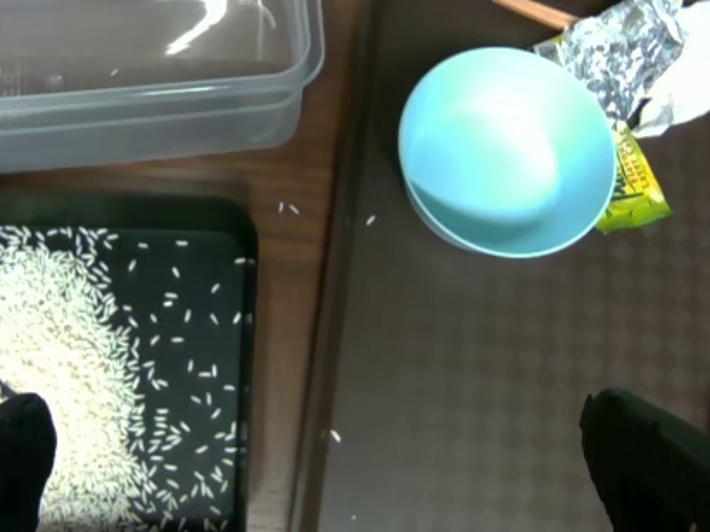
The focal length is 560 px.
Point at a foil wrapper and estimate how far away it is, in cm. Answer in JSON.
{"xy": [617, 49], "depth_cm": 32.7}
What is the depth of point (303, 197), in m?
0.34
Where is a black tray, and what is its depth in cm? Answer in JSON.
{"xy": [472, 341], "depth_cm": 32.1}
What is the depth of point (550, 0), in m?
0.38
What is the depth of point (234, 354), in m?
0.31
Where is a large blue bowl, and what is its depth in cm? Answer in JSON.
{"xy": [507, 144], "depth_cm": 34.7}
